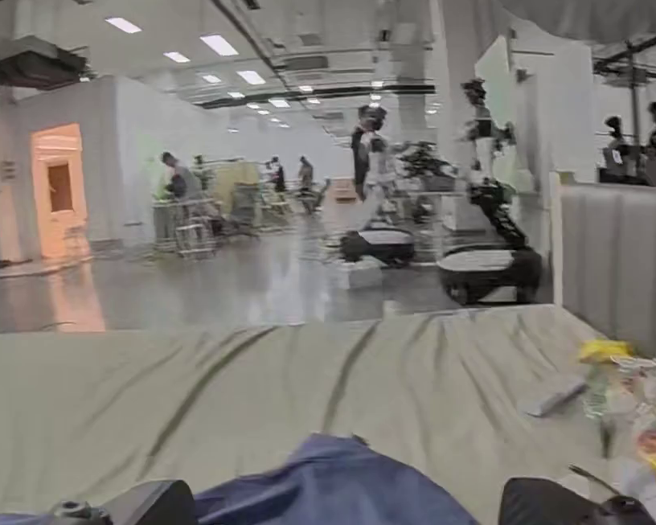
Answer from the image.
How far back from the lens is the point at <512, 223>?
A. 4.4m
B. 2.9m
B. 2.9m
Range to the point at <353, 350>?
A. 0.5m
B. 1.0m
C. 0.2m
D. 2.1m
B. 1.0m
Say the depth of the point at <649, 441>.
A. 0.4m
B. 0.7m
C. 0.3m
A. 0.4m
